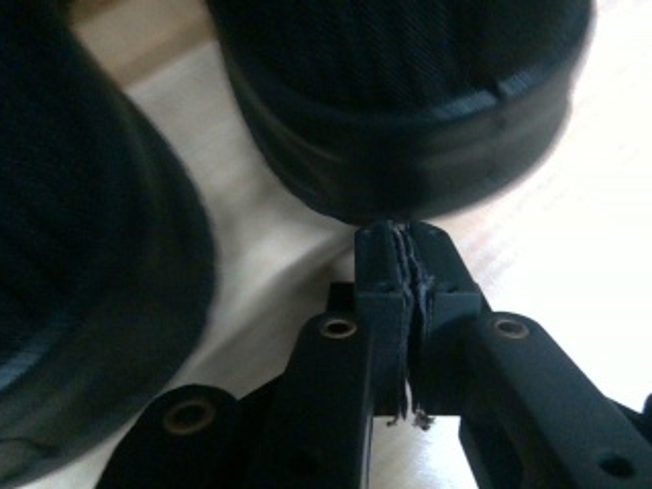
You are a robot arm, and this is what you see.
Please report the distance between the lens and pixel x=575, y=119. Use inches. about 5.3in
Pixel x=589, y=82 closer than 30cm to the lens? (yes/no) yes
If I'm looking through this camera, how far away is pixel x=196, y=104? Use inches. about 5.7in
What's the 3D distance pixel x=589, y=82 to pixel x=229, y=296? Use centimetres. about 13.2cm
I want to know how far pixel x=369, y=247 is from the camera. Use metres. about 0.090m
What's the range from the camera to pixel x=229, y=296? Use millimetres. about 126mm
